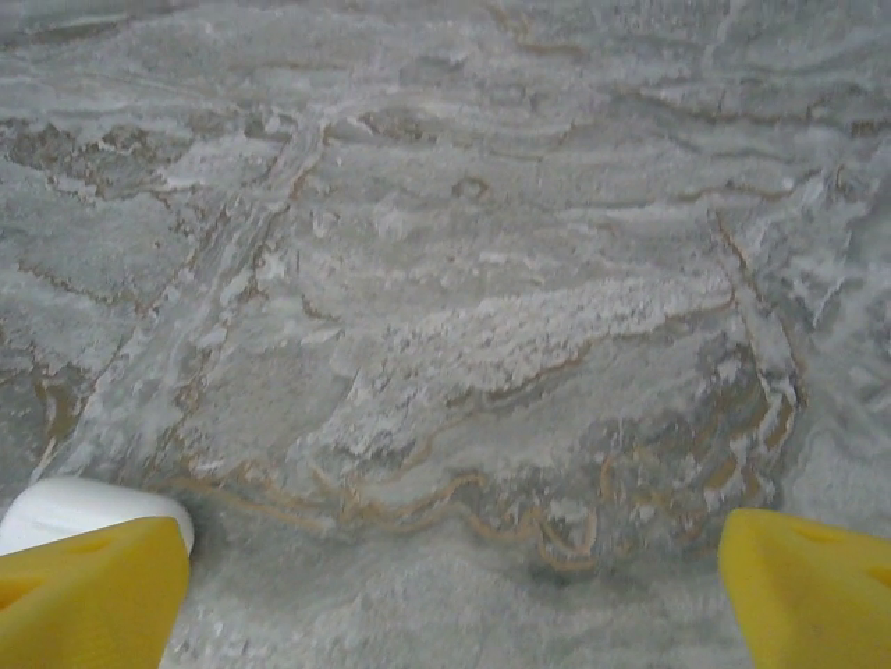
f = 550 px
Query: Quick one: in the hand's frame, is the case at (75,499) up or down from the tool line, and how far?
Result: down by 4.4 cm
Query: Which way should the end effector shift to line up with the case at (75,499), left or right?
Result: left
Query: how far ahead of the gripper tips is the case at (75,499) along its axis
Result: about 5.9 cm
